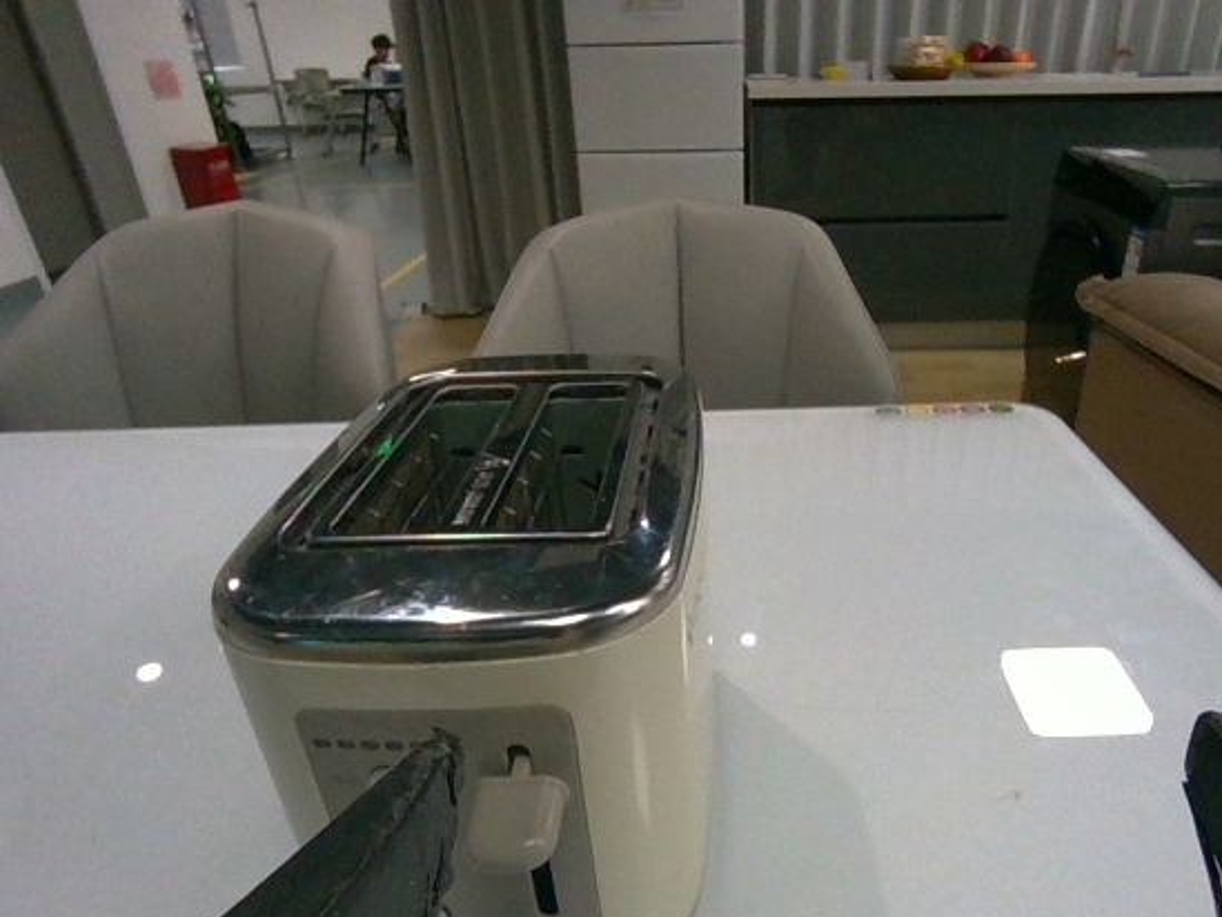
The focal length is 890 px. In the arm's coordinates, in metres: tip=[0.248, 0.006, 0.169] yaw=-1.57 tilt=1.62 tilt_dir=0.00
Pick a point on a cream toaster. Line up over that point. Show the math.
Cream toaster: at (479, 668)
Spot straight below the gripper: below the image
Offset right in the image ≈ -0.076 m
Offset up in the image ≈ 0.126 m
Image right, in the arm's axes = (cos(yaw), sin(yaw)) = (cos(-1.57), sin(-1.57)) = (0.001, -1.000)
Image up, in the arm's axes = (-sin(yaw), cos(yaw)) = (1.000, 0.001)
Move = offset right × image right + offset up × image up = -0.076 × (0.001, -1.000) + 0.126 × (1.000, 0.001) = (0.126, 0.076) m
New position = tip + move = (0.248, 0.006) + (0.126, 0.076) = (0.374, 0.082) m
Distance to move = √(0.126² + 0.076²) = 0.147 m
Lined up already (within 0.02 m)? 0.147 ≥ 0.02, so no
